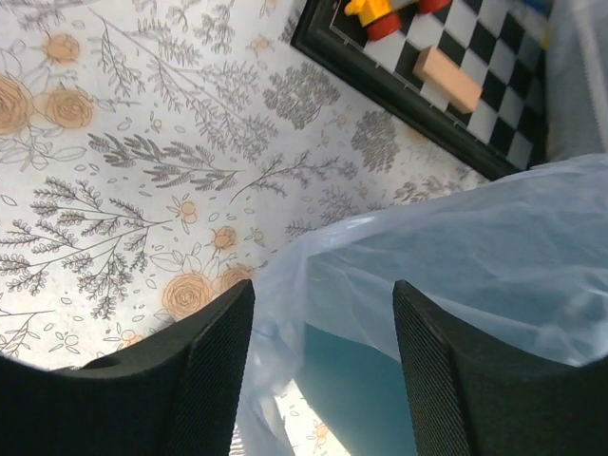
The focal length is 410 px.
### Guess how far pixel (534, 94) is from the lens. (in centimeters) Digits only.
45.3

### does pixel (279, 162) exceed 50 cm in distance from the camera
no

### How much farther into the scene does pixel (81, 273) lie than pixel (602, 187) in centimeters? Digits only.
14.3

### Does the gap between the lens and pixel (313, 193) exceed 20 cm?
yes

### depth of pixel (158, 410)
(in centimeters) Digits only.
6.7

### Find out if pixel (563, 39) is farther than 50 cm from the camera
no

